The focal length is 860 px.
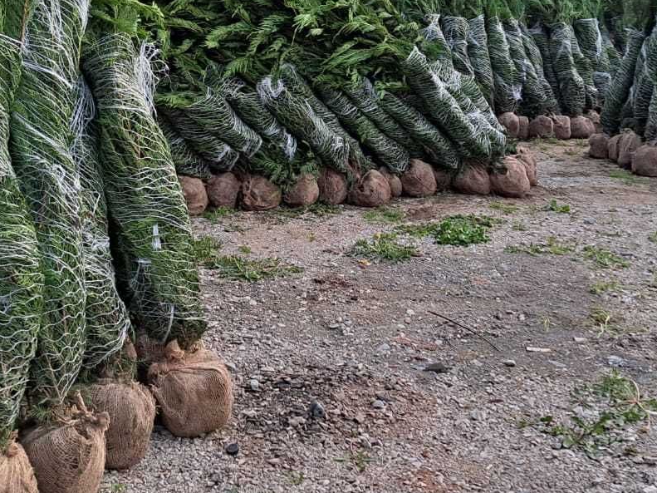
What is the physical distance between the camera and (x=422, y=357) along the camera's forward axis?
383 centimetres

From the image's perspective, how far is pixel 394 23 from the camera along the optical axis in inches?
250

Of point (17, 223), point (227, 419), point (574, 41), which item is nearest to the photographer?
point (17, 223)

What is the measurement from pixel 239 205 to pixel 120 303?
330cm

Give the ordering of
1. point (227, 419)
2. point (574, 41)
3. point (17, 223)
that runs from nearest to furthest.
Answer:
1. point (17, 223)
2. point (227, 419)
3. point (574, 41)

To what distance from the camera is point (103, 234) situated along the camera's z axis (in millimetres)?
2773

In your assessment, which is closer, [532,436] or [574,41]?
[532,436]

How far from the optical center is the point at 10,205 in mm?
2416

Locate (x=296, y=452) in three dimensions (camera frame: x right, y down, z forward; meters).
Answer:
(-0.11, 0.70, 3.04)

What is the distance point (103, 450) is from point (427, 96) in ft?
13.9

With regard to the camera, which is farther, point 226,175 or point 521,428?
point 226,175

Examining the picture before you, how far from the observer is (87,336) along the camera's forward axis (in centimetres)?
272

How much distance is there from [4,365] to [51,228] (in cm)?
41

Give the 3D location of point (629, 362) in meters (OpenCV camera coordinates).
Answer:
(1.33, 0.51, 3.80)

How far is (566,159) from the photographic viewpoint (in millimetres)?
8466

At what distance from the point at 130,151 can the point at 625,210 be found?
455 cm

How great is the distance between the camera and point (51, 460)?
2.53m

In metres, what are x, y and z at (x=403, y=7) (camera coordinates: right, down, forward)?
(0.74, -2.37, 8.33)

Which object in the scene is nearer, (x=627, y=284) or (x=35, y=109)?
(x=35, y=109)

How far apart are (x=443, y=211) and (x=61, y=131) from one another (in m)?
3.95

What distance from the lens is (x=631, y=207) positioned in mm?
6449

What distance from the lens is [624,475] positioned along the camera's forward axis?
294 centimetres

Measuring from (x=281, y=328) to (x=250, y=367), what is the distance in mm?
459
